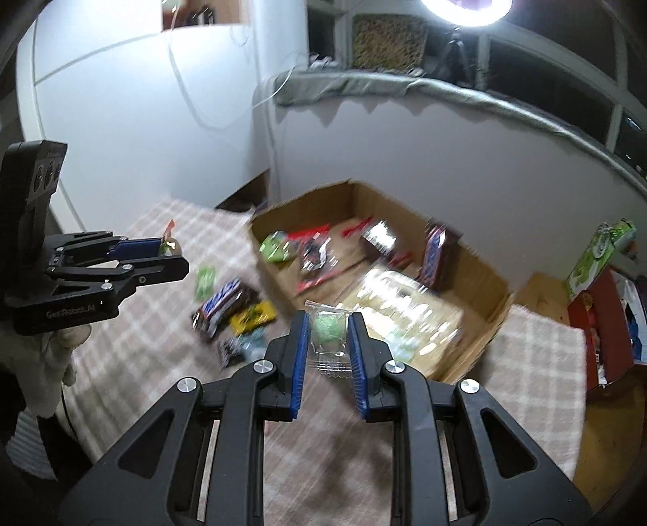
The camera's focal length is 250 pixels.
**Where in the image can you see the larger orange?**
Not in this picture.

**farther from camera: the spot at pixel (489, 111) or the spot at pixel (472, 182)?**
spot at pixel (472, 182)

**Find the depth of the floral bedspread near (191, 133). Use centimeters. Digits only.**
Not in frame.

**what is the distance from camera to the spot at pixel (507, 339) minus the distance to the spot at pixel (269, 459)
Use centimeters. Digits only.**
6.1

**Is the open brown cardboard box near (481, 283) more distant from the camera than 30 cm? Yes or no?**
No.

